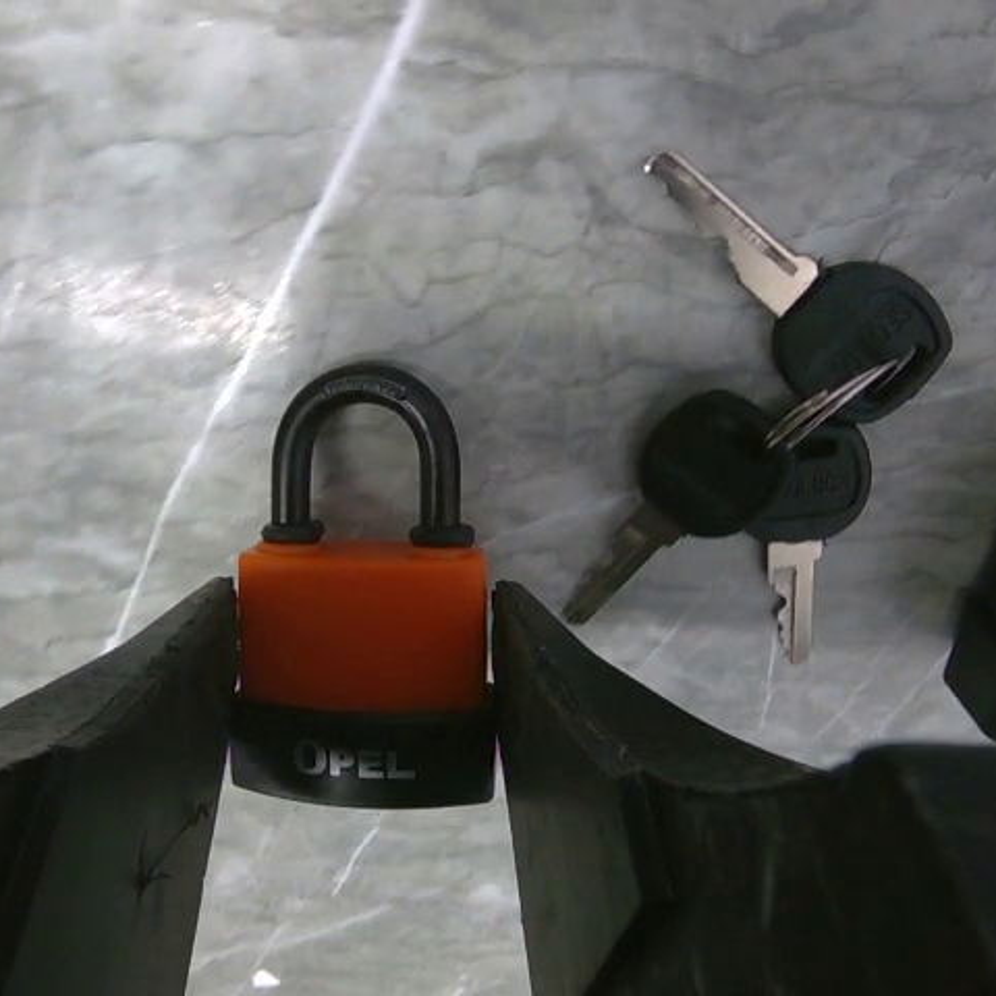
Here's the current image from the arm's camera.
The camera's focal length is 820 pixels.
Query: longest dimension the padlock
Roughly is fine.
Result: 7 centimeters
Query: Edge to edge, how wide is the padlock? Roughly is fine.
Result: 4 centimeters
Query: Please tell me the depth of the thin key blade @ 779,274 as seen from the camera. Roughly is fine.
Result: 12 centimeters
Query: From the padlock @ 364,706, how far is the thin key blade @ 779,274? Roughly is fine.
Result: 9 centimeters
Query: What's the camera's distance to the padlock? Roughly is fine.
Result: 13 centimeters
